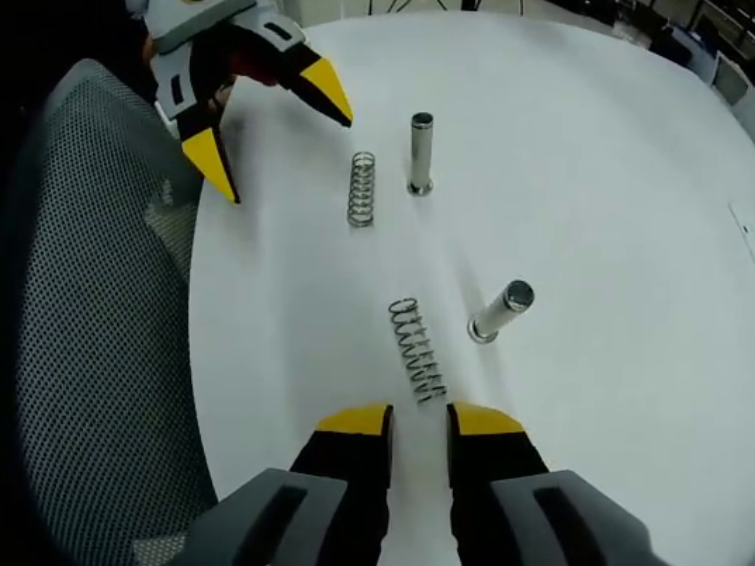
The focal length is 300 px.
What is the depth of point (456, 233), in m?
0.176
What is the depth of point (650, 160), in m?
0.214
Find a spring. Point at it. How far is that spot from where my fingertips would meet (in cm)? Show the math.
Where the fingertips would meet: at (417, 413), depth ≈ 12.5 cm
Spring: at (421, 364), depth ≈ 14.6 cm
Forward = object depth - fingertip depth = 14.6 - 12.5 = 2.1 cm
Right of the fingertips ≈ 0.2 cm
Down from the fingertips ≈ -1.8 cm
Total distance = √(forward² + right² + down²) = √(2.1² + 0.2² + (-1.8)²) = 2.8 cm
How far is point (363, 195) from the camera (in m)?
0.185
